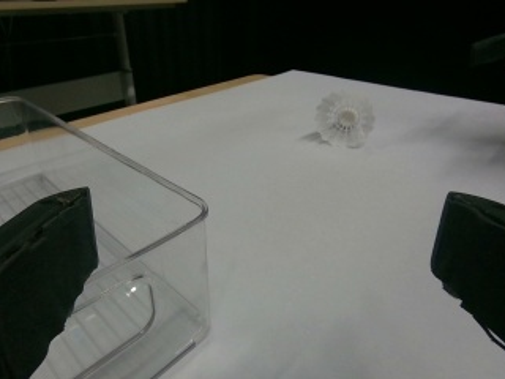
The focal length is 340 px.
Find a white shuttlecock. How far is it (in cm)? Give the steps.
Position in the image: (344, 116)
Endpoints: (316, 115), (372, 122)
Apparent size = sqrt((372 - 316)^2 + (122 - 115)^2) = 56 px
Actual size ≈ 6.4 cm
Distance = focal length * actual size / apparent size = 340 * 6.4 / 56 = 38.9 cm
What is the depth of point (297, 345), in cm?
17.7
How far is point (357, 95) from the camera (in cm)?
39.2
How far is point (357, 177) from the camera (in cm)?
32.8
